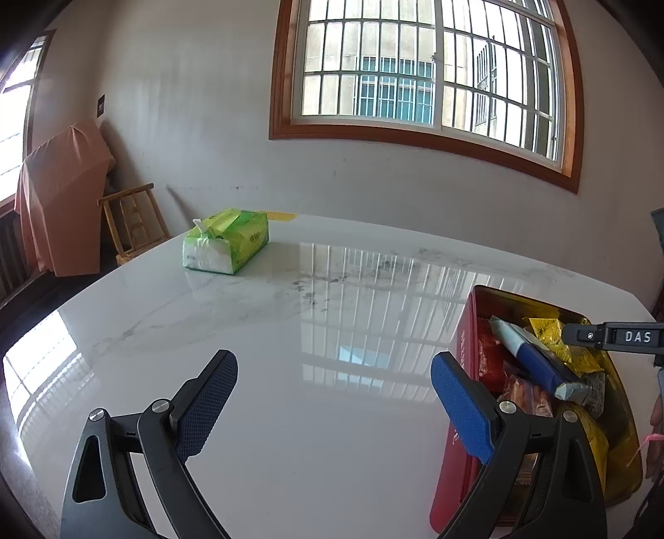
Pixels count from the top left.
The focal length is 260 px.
**How far does the camera sit from the white marble bench at (291, 332)? Report lengths in inches.**
Around 9.7 inches.

**Estimate the camera's range to the green tissue pack at (225, 245). Report lengths in inches.**
Around 12.8 inches.

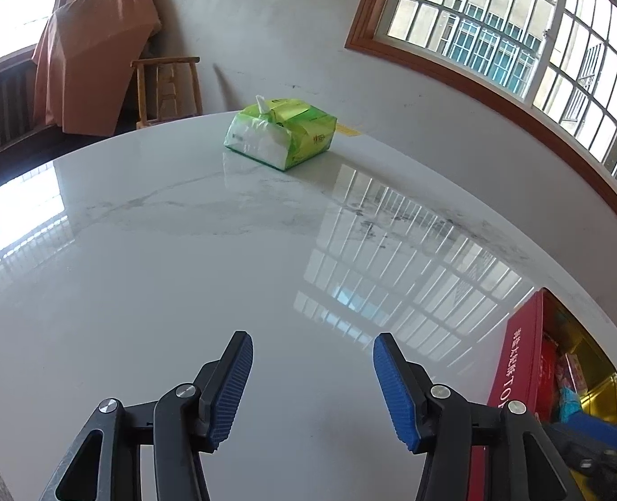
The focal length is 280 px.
**How far does the camera sit from the green tissue pack at (281, 133)? Report lengths in inches.**
Around 11.5 inches.

**Estimate the camera's range to the white desk at (176, 276). Report lengths in inches.**
Around 6.6 inches.

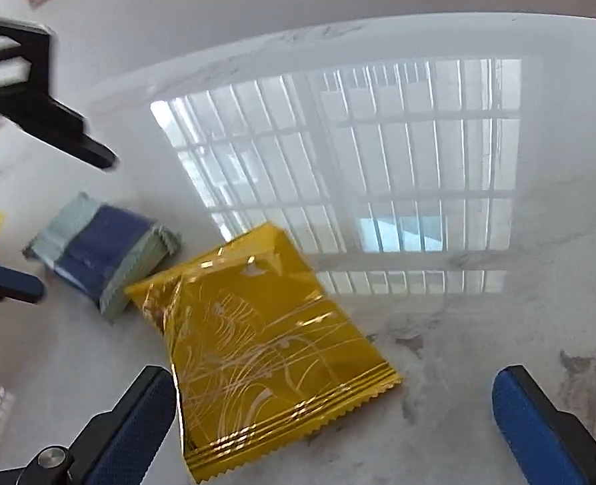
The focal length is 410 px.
**How far does the camera sit from the gold packet at (263, 341)? Report lengths in inches.**
Around 5.2 inches.

**Estimate the camera's range to point (219, 329). Report lengths in inches.**
Around 5.3 inches.

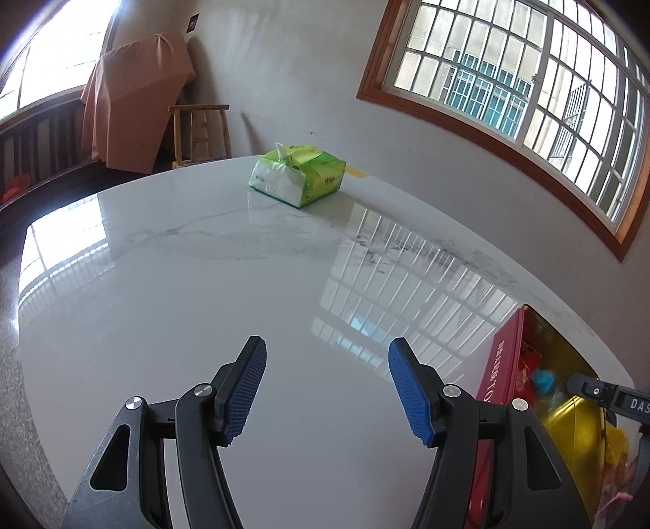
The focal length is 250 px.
**How far does the camera sit from the tin at (500, 366)? Report lengths in inches.**
Around 6.2 inches.

**Estimate the camera's range to the wooden chair at (199, 134). Report lengths in inches.**
Around 47.3 inches.

